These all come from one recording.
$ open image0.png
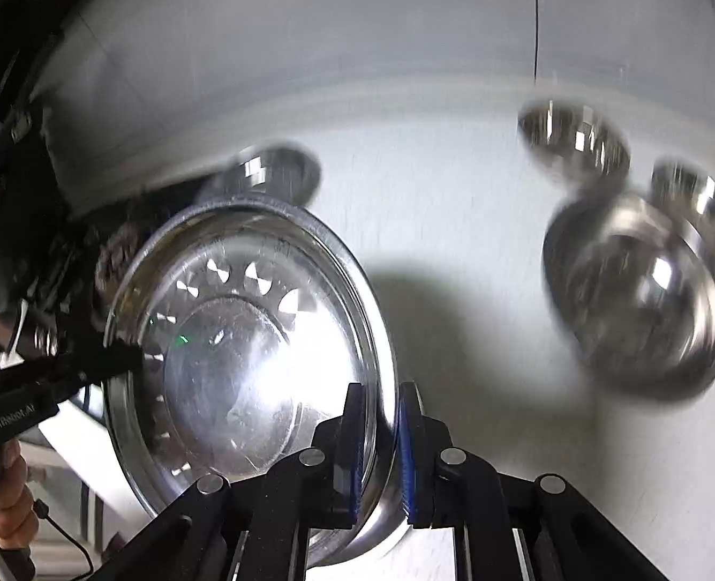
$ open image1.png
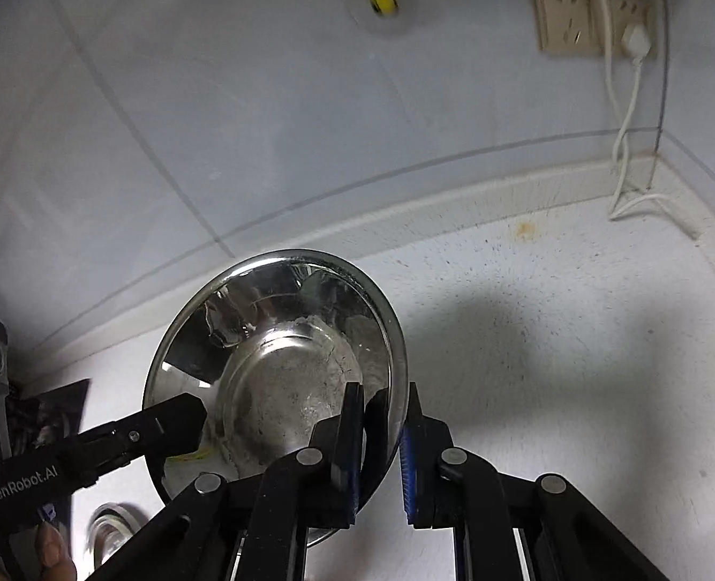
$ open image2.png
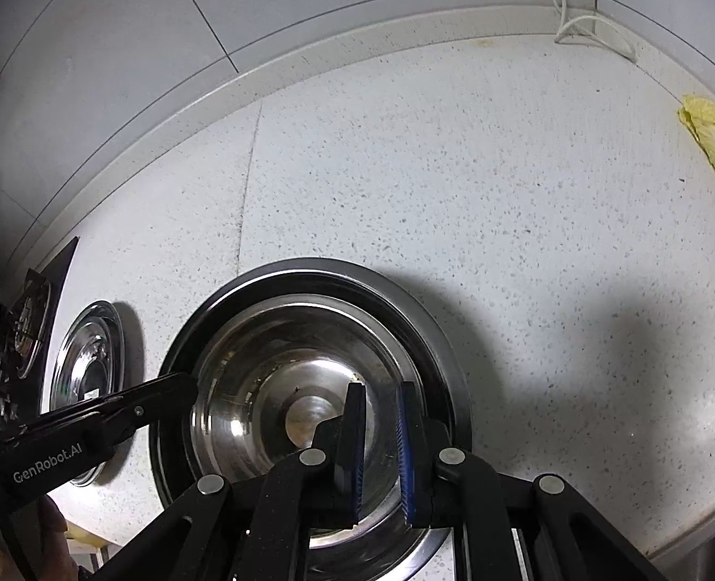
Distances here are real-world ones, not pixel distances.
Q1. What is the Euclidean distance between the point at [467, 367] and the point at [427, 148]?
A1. roughly 17.9 centimetres

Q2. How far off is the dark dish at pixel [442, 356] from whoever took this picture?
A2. roughly 11.9 centimetres

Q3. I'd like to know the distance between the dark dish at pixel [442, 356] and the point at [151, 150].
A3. roughly 54.5 centimetres

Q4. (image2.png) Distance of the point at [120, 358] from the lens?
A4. roughly 23.5 centimetres

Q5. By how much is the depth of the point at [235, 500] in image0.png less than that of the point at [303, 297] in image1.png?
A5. 10.4 centimetres

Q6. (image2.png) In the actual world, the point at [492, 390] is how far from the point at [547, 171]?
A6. roughly 16.9 centimetres

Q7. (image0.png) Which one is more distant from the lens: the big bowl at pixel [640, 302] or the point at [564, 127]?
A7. the point at [564, 127]

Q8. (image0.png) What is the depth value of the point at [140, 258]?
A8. roughly 17.6 centimetres

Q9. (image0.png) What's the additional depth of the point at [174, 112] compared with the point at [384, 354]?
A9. roughly 32.0 centimetres

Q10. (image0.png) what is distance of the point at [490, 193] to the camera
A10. roughly 30.2 centimetres

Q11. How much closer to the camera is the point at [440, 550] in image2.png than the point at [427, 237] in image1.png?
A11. 25.2 centimetres

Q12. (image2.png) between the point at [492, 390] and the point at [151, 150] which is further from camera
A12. the point at [151, 150]

